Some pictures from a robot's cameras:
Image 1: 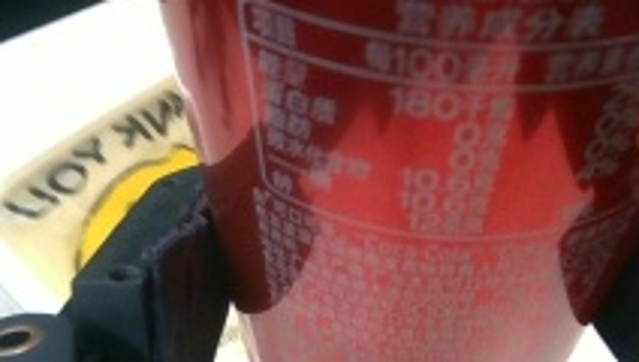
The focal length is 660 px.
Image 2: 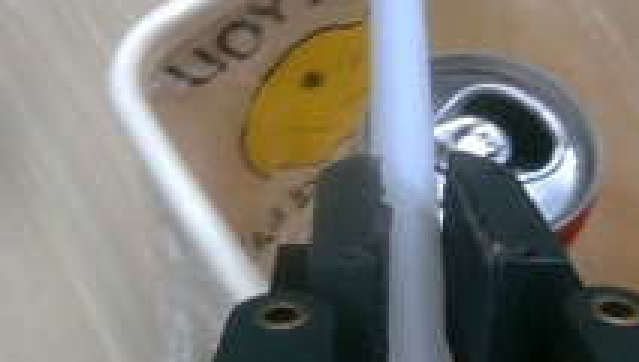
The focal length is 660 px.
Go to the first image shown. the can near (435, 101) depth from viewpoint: 4.7 centimeters
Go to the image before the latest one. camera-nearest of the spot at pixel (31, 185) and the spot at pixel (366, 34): the spot at pixel (366, 34)
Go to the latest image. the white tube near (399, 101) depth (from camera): 11.4 centimeters
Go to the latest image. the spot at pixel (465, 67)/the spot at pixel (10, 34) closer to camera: the spot at pixel (465, 67)
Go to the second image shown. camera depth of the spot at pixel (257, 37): 20.7 centimeters
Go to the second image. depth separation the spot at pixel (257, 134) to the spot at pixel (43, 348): 4.7 centimeters
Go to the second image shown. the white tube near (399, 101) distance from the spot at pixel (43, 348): 23.8 centimeters
